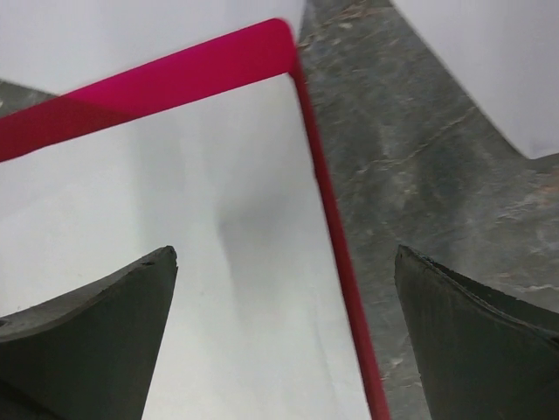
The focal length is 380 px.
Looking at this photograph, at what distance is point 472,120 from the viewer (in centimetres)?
15.2

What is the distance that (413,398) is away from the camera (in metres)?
0.174

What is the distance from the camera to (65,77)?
18.8 cm

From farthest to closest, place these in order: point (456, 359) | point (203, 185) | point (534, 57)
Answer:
1. point (203, 185)
2. point (534, 57)
3. point (456, 359)

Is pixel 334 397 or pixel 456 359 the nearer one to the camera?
pixel 456 359

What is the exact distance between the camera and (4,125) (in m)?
0.200

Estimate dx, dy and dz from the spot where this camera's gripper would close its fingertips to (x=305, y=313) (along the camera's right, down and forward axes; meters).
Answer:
(0.010, 0.032, 0.030)

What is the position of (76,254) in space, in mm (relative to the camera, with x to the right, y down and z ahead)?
(-108, 23, 201)

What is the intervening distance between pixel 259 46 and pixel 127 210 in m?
0.102

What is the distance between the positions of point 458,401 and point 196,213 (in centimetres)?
13.2

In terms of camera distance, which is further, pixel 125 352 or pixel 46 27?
pixel 46 27

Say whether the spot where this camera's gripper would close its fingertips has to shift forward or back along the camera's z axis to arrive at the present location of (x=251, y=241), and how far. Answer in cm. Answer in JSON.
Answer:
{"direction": "forward", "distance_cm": 3.0}

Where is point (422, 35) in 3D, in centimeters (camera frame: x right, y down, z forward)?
(5.8, -7.0, 15.1)

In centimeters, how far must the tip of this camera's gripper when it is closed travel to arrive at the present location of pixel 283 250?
2.7

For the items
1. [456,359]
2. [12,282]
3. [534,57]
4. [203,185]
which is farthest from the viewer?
[12,282]

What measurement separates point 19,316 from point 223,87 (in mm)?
122

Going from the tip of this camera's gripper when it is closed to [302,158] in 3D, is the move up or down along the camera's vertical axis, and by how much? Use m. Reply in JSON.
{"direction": "up", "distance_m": 0.041}

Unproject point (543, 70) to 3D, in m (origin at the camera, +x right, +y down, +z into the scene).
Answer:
(0.102, -0.054, 0.143)

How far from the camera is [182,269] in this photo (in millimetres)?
189

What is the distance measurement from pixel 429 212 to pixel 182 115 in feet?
0.394

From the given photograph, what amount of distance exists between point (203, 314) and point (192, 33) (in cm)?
13.4

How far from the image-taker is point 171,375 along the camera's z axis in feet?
0.656

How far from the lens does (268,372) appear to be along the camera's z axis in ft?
0.616

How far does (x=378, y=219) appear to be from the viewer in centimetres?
16.6

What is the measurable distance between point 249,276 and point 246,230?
0.023 m

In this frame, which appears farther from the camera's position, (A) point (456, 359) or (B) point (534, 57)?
(B) point (534, 57)

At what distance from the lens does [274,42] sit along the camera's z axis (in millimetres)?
164
